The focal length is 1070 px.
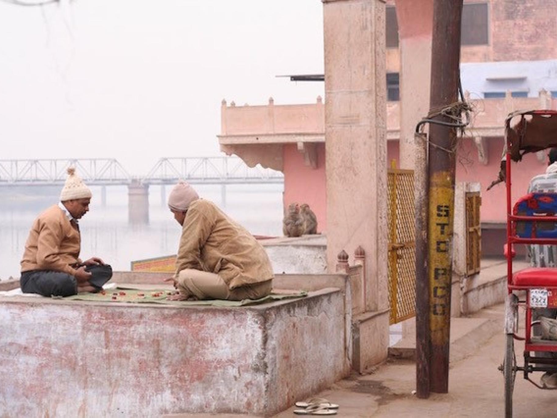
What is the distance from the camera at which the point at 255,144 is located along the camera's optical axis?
30014 mm

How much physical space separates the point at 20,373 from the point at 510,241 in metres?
3.90

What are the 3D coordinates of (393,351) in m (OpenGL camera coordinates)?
(1.17, -1.45, -10.91)

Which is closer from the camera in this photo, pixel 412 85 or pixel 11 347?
pixel 11 347

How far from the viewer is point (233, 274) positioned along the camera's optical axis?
8.09 meters

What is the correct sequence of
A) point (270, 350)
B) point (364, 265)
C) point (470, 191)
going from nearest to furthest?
point (270, 350), point (364, 265), point (470, 191)

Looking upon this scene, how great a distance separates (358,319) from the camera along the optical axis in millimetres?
9814

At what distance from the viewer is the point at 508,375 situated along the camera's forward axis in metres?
6.98

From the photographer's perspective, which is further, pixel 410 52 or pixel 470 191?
pixel 470 191

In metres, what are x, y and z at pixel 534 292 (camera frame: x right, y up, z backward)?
(1.65, -0.54, -6.92)

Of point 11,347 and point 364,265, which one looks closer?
point 11,347

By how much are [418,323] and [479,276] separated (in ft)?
28.7

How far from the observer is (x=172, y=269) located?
19.9 metres

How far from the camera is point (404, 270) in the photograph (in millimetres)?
11729

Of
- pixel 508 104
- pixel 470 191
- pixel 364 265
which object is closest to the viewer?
pixel 364 265

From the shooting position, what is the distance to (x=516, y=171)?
29.2 m

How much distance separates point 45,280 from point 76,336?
82 cm

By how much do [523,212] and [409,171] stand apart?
4.40 meters

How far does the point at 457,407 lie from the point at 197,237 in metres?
2.38

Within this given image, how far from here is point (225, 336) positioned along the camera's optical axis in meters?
7.62

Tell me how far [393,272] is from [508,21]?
30.3 metres

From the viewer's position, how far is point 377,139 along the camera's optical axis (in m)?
10.3

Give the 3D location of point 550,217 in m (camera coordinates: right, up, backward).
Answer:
(1.83, -0.06, -7.23)
